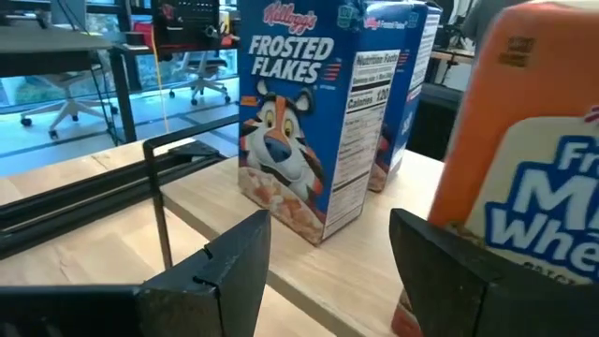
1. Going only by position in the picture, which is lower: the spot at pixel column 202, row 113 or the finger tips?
In the picture, the finger tips appear lower than the spot at pixel column 202, row 113.
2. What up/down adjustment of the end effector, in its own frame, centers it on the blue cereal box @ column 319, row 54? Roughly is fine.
It's 0.06 m up.
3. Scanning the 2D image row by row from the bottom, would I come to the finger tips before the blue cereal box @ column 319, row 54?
Yes.
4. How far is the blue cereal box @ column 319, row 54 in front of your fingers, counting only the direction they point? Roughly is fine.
It's 0.04 m.
